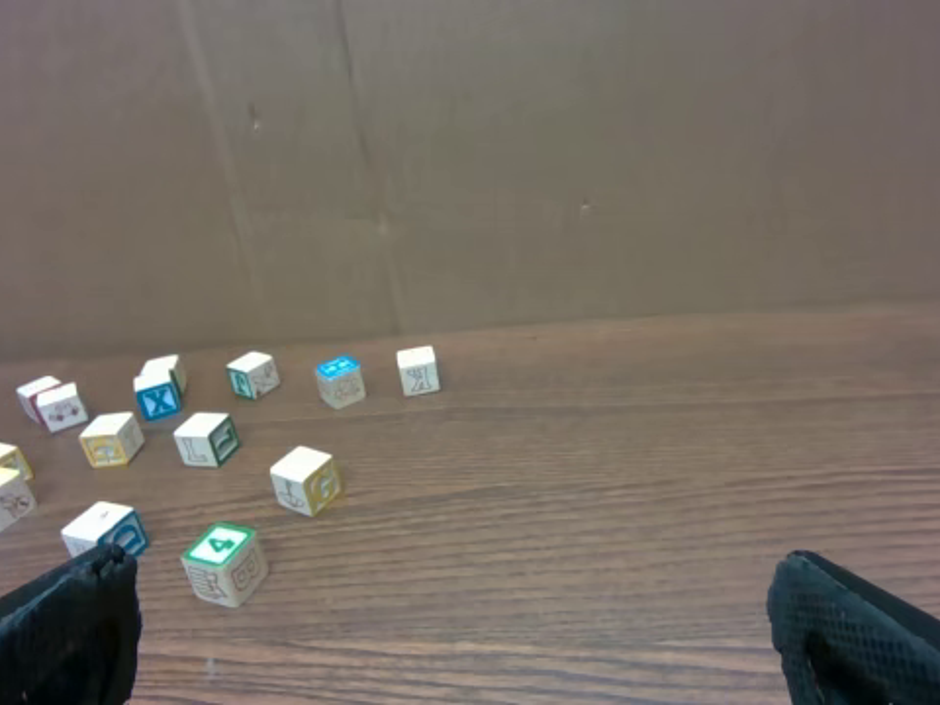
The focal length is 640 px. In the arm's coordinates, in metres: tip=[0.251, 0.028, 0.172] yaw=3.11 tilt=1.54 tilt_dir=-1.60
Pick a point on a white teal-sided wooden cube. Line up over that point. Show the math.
White teal-sided wooden cube: pixel (224, 559)
Going straight down, the gripper lands: below the image
Offset right in the image ≈ -0.152 m
Offset up in the image ≈ 0.180 m
Image right, in the arm's axes = (cos(yaw), sin(yaw)) = (cos(3.11), sin(3.11)) = (-1.000, 0.032)
Image up, in the arm's axes = (-sin(yaw), cos(yaw)) = (-0.032, -1.000)
Move = offset right * image right + offset up * image up = -0.152 * (-1.000, 0.032) + 0.180 * (-0.032, -1.000) = (0.146, -0.185) m
Target = tip + move = (0.251, 0.028) + (0.146, -0.185) = (0.397, -0.157) m
Length of the move = sqrt(0.146^2 + (-0.185)^2) = 0.236 m
Lined up to begin with (within 0.02 m)? 0.236 >= 0.02, so no
